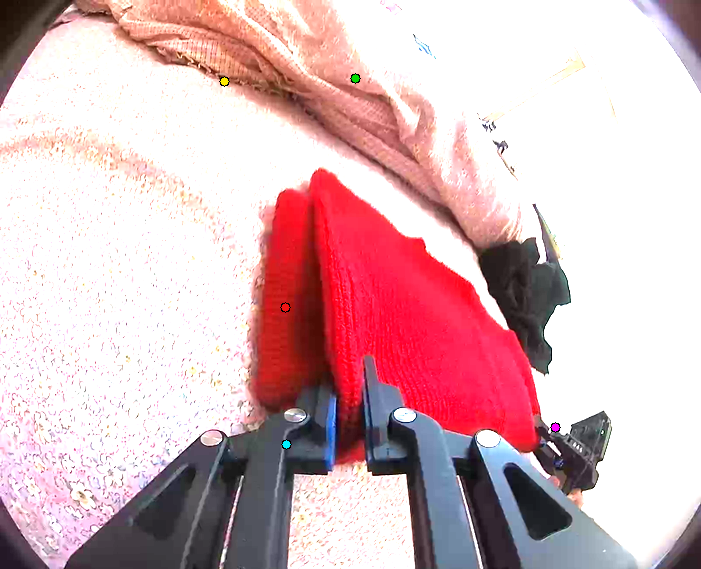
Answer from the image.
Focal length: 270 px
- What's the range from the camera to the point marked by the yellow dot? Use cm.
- 21.5 cm
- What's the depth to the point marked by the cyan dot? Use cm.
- 6.5 cm
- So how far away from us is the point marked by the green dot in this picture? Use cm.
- 23.7 cm
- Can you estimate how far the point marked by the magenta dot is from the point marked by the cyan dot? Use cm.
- 84.5 cm
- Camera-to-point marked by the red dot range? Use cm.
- 14.2 cm
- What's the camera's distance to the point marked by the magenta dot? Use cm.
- 53.9 cm
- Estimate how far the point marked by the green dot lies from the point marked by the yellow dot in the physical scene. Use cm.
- 15.5 cm
